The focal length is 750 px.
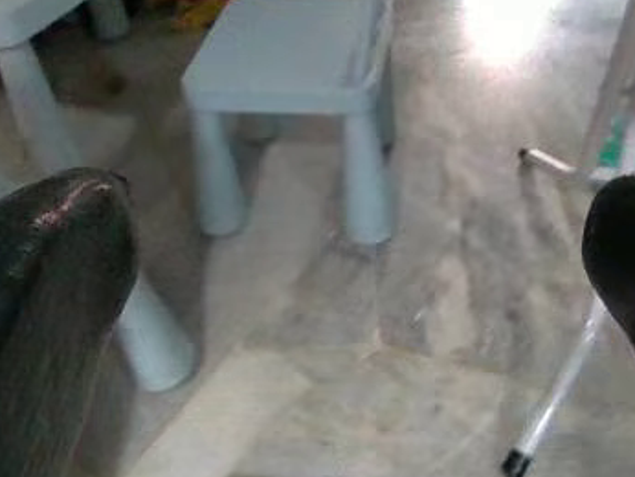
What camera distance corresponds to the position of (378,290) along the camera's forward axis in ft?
3.701

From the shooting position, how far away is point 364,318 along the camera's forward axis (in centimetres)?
109.7

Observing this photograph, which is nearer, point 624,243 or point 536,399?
point 624,243

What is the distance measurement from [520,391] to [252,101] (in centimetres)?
52.9

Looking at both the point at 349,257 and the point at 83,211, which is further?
the point at 349,257

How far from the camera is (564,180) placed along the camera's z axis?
4.088 feet

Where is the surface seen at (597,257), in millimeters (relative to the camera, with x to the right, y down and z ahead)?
(39, 2, 105)

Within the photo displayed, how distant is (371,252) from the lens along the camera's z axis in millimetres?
1179

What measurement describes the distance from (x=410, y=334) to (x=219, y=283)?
0.300 meters

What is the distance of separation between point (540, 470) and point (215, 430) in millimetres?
408

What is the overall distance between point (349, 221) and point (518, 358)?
12.70 inches

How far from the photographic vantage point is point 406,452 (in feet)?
3.154

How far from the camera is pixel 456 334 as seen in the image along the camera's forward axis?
1067 mm

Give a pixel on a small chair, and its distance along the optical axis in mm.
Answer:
(289, 85), 1021 mm

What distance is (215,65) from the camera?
106.9 cm

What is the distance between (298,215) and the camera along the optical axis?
124.1 centimetres

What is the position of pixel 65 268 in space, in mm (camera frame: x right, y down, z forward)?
(-26, 3, 78)

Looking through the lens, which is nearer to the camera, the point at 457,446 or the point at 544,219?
the point at 457,446
